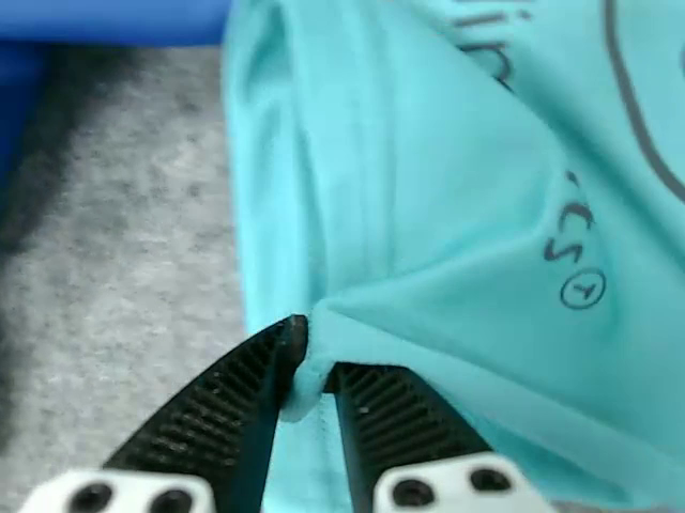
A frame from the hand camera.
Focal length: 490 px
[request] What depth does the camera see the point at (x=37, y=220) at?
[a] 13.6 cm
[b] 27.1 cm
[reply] a
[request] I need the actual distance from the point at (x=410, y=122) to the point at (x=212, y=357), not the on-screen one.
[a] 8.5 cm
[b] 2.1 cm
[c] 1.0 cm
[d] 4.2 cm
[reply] a
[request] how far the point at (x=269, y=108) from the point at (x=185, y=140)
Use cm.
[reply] 2.6 cm.
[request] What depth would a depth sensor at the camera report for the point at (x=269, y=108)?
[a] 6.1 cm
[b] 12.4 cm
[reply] b
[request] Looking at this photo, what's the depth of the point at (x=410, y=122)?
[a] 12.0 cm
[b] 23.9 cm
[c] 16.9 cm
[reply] a
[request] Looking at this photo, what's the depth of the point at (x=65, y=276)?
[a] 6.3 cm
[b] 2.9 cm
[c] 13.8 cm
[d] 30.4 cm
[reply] c
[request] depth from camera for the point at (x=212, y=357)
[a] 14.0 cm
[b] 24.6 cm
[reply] a
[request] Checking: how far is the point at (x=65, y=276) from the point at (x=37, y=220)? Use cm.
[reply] 1.7 cm.
